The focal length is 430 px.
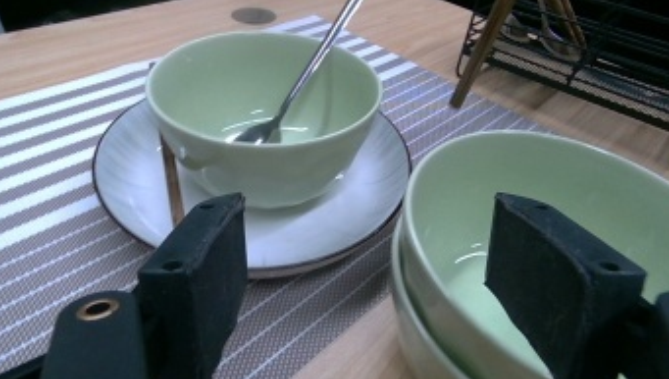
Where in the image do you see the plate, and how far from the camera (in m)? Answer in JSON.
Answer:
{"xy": [324, 216], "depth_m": 0.246}

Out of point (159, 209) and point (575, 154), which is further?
point (159, 209)

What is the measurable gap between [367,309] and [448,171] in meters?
0.081

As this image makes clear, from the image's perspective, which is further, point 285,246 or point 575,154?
point 285,246

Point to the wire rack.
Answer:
(617, 54)

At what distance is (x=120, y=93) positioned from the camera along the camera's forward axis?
33.3 centimetres

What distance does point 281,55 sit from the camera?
0.894ft

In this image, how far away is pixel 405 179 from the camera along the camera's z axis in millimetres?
242

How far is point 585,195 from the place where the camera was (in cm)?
19.3

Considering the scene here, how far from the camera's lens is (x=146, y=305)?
2.73 inches

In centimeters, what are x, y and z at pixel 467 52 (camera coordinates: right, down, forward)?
(12.1, -12.5, 39.3)

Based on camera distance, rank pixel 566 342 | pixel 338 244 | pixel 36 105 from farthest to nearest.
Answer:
pixel 36 105 > pixel 338 244 > pixel 566 342

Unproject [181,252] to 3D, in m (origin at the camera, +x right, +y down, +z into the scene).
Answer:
(-0.027, 0.011, 0.074)

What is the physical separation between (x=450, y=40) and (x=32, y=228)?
1.416 feet

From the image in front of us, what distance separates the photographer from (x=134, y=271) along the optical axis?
214 millimetres

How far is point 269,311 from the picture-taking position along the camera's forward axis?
0.206 metres

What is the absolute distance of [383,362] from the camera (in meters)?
0.193

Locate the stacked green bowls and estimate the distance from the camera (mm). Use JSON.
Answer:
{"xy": [462, 254], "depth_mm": 201}

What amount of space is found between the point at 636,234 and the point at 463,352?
113 millimetres

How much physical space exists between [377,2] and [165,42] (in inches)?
10.90
